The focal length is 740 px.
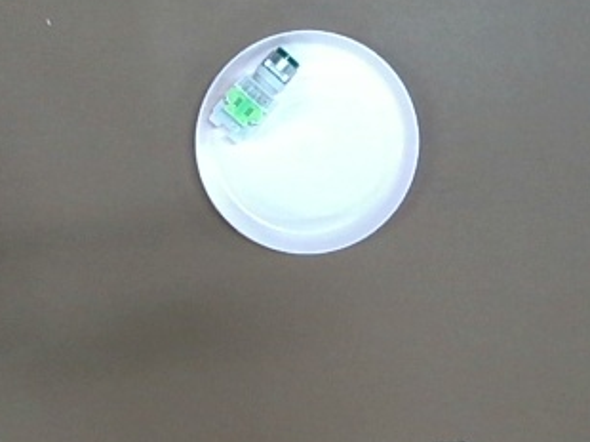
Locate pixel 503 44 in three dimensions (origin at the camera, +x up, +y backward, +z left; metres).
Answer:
(0.146, -0.611, -0.172)

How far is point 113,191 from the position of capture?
62.5 cm

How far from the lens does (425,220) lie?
632 millimetres

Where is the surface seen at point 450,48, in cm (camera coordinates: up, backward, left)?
(14.3, -61.1, -12.8)

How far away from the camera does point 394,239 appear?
63.4cm

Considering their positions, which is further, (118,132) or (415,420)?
(415,420)

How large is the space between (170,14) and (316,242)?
0.227m

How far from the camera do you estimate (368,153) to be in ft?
2.026

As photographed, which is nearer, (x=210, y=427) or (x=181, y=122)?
(x=181, y=122)

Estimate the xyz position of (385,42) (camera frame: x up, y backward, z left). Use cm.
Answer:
(14.8, -61.0, -7.5)

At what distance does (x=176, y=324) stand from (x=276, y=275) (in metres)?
0.099

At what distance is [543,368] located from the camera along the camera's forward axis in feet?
2.143

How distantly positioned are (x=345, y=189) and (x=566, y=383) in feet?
0.849

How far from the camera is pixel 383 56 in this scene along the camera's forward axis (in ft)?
2.007

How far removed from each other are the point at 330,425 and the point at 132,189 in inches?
10.63

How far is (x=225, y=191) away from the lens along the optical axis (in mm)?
618

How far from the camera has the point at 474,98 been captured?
61.7cm

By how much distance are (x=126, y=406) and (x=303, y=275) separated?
0.646 feet

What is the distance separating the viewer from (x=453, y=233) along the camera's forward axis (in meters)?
0.634

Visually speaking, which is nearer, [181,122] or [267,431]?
[181,122]

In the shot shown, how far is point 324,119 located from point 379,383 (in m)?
0.236
